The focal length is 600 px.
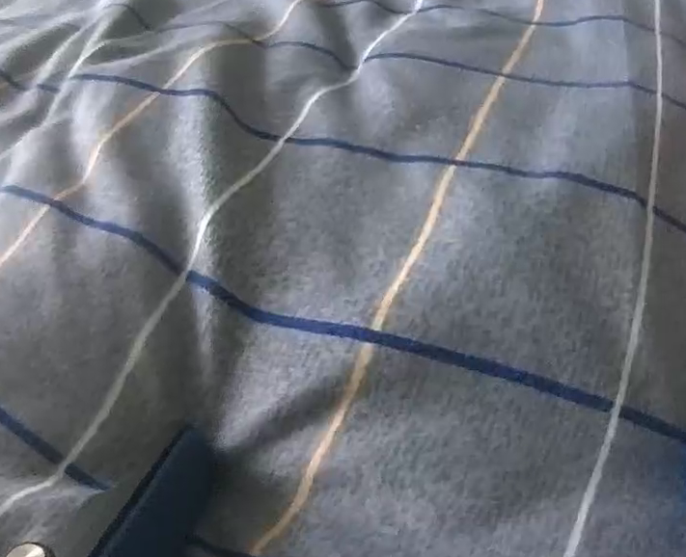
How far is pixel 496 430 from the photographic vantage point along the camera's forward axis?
0.08 m

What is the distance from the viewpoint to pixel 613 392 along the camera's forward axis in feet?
0.28

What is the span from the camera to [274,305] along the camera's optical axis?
106 millimetres

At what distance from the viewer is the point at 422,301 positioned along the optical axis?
0.331ft

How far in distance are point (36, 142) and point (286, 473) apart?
0.13 m

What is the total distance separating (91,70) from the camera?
0.18 meters

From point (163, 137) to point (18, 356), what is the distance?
6.7 centimetres

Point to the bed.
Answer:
(357, 207)

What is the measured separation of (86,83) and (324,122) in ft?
0.29

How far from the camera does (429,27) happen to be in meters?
0.18

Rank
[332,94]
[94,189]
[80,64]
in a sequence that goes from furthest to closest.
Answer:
[80,64]
[332,94]
[94,189]

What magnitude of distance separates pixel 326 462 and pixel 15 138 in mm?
144

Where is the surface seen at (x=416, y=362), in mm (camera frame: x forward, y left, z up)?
(93, -11, -13)

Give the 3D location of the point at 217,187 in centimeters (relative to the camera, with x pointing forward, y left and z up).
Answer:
(12.9, 2.8, 2.0)

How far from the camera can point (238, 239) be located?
11.7 cm

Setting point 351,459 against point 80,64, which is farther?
point 80,64

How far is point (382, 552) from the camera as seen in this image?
0.07 metres

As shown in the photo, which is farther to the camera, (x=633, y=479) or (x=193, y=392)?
(x=193, y=392)
